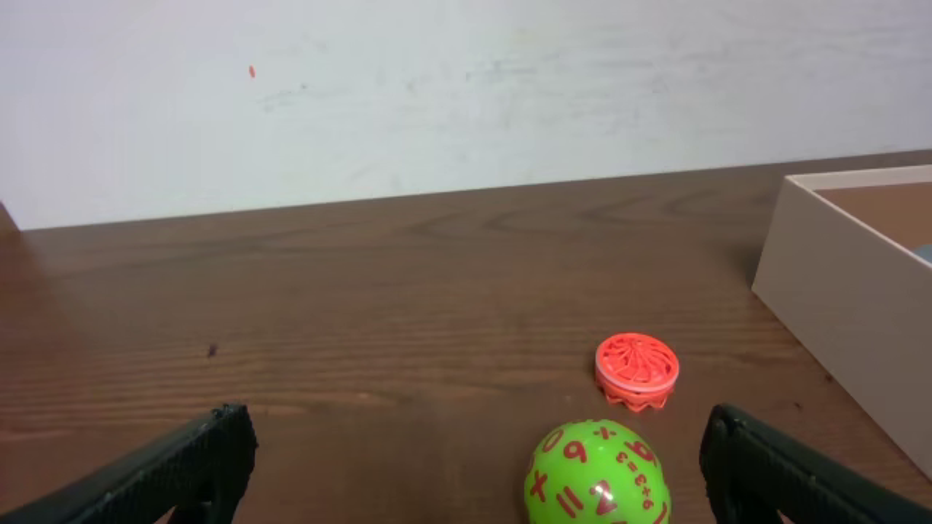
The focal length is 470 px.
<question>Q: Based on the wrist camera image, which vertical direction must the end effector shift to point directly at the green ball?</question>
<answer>down</answer>
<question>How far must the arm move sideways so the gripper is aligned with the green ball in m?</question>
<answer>0.052 m to the right</answer>
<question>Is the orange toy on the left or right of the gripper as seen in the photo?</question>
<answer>right</answer>
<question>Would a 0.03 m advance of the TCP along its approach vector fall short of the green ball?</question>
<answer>yep</answer>
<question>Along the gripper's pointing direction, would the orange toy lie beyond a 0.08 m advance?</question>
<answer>yep</answer>
